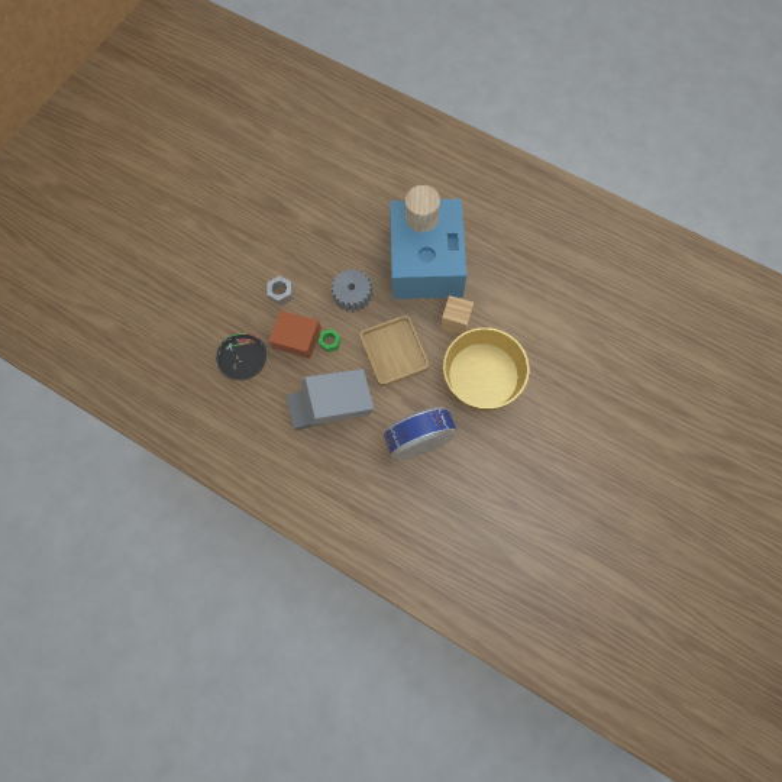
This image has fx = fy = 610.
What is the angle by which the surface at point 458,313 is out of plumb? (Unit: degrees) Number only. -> 88
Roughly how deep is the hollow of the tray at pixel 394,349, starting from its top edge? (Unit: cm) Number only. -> 1.0
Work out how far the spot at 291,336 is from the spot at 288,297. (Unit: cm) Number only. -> 6.7
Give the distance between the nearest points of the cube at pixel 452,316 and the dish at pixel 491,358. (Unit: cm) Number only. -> 0.8
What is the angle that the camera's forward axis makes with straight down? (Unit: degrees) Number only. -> 17
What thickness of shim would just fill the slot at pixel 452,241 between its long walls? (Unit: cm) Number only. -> 1.4
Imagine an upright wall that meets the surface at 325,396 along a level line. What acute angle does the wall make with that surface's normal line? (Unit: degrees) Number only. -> 20
